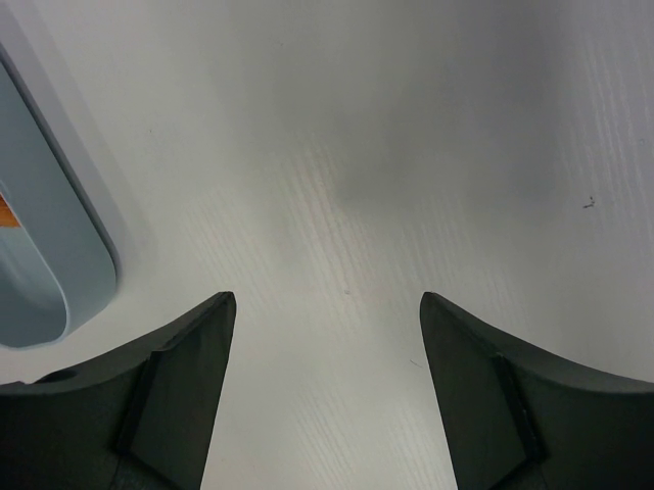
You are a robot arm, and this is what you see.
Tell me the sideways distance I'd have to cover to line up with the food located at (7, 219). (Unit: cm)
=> 18.0 centimeters left
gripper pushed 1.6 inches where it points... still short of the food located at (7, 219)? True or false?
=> true
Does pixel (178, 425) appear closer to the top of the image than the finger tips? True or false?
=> false
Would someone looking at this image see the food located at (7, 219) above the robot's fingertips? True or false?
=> true
